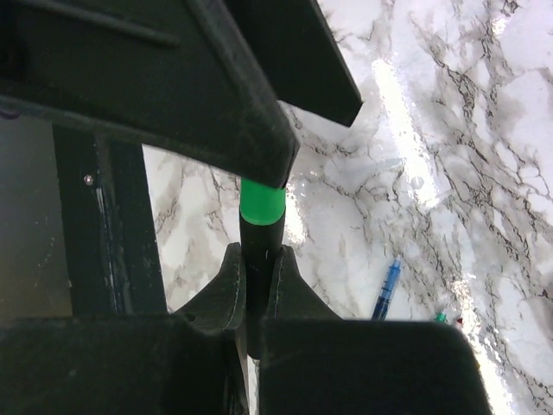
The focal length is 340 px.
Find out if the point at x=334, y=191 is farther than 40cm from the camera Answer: Nope
